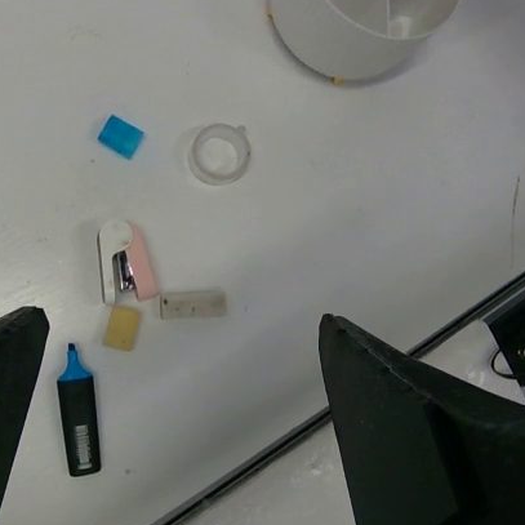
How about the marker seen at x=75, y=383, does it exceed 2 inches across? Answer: no
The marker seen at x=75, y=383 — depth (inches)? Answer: around 15 inches
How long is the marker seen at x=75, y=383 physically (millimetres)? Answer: around 99 millimetres
